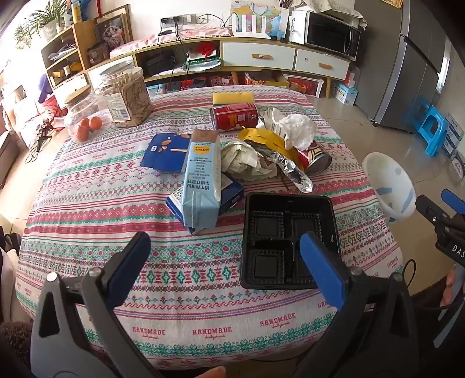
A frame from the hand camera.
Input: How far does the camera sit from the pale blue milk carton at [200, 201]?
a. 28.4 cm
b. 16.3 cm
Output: b. 16.3 cm
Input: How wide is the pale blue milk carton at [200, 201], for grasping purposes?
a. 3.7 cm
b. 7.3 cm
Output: a. 3.7 cm
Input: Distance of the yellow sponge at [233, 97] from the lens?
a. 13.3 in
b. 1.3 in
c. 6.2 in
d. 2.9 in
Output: a. 13.3 in
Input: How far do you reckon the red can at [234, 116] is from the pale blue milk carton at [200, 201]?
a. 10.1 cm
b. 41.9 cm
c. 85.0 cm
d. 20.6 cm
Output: d. 20.6 cm
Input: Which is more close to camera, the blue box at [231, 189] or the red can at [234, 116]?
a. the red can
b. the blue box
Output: b. the blue box
